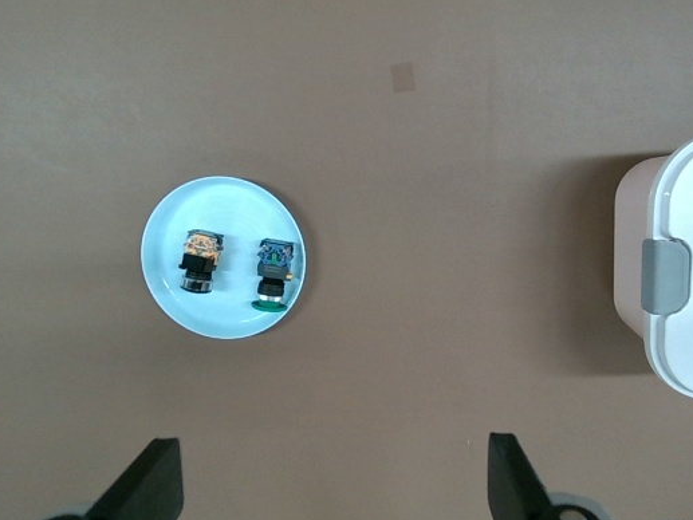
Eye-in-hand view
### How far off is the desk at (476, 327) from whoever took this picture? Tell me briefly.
The z-distance from the camera to the desk at (476, 327) is 0.600 m.

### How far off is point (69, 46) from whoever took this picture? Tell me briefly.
The z-distance from the camera to point (69, 46) is 0.576 m.

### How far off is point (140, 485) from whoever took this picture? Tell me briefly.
The z-distance from the camera to point (140, 485) is 0.127 m.

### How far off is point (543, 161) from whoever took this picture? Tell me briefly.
The z-distance from the camera to point (543, 161) is 0.561 m.

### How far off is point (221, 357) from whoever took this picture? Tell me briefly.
The z-distance from the camera to point (221, 357) is 0.629 m.

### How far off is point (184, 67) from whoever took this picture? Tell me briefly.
The z-distance from the camera to point (184, 67) is 0.571 m.

